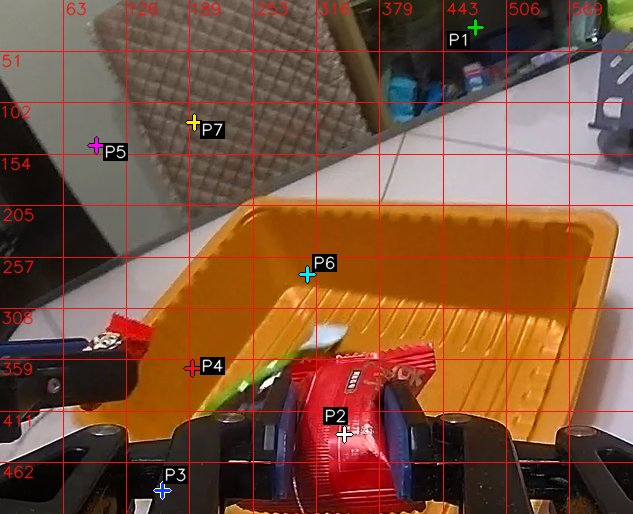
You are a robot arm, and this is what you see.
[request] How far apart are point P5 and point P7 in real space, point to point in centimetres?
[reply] 39.0
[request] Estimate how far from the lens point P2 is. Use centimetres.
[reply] 11.6
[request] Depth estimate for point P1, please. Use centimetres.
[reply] 128.2
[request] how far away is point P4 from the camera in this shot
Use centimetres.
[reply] 38.2
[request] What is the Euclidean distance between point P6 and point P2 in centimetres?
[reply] 31.5
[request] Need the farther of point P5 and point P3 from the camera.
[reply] point P5
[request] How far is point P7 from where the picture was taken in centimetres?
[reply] 109.7
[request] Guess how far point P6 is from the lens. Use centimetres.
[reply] 42.9
